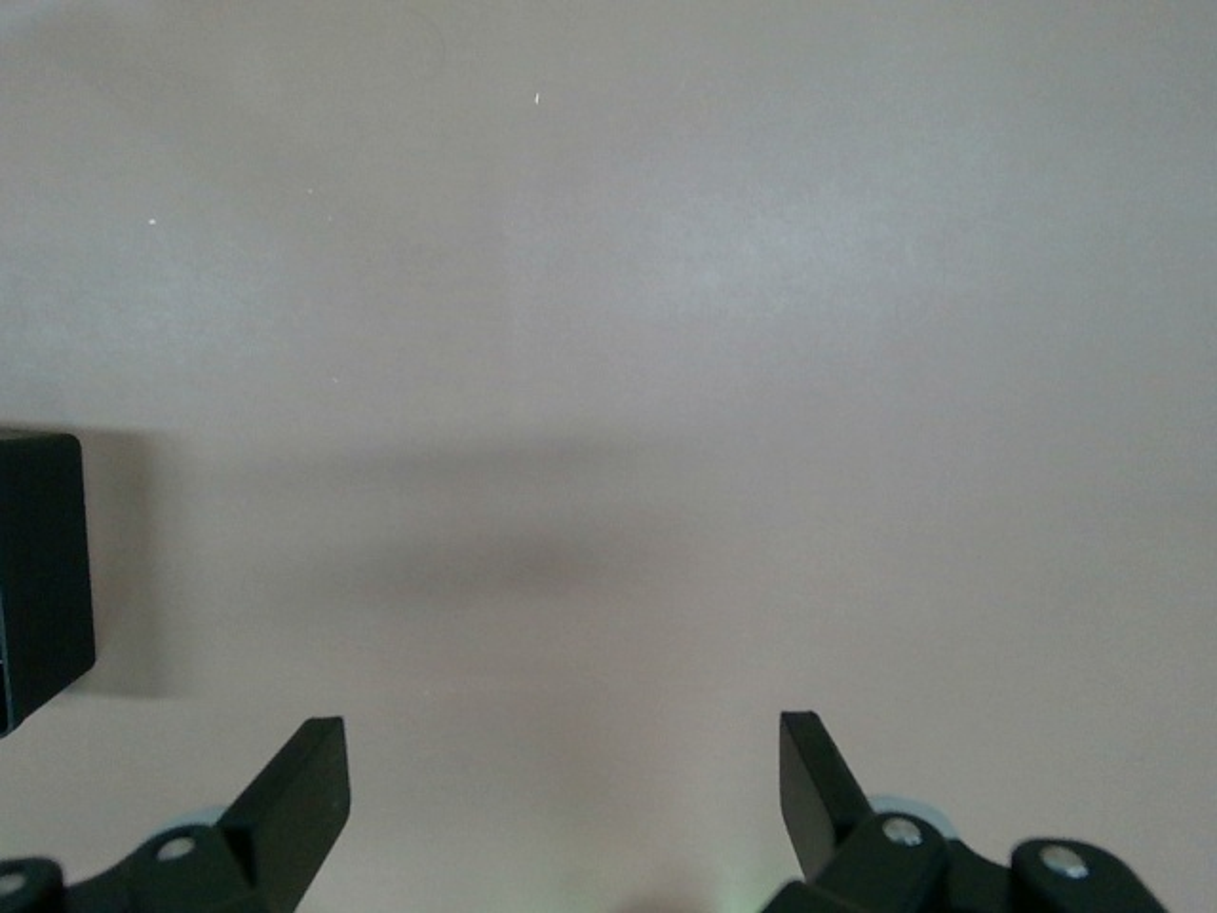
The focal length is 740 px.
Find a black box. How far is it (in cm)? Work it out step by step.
Location: (48, 651)
Opposite edges: (47, 434), (47, 700)
Size in pixels = 700 - 434 = 266 px
True size: about 22.3 cm
Distance = focal length * true size / size in pixels = 740 * 22.3 / 266 = 62.0 cm
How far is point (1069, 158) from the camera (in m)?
0.56
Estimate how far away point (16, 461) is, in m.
0.56
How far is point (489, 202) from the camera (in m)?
0.59
